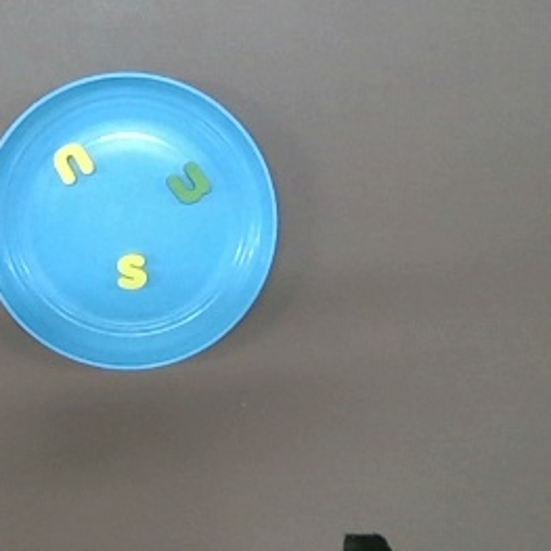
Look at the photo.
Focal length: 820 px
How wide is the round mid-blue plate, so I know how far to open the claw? 19.6 centimetres
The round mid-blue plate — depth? 55.0 centimetres
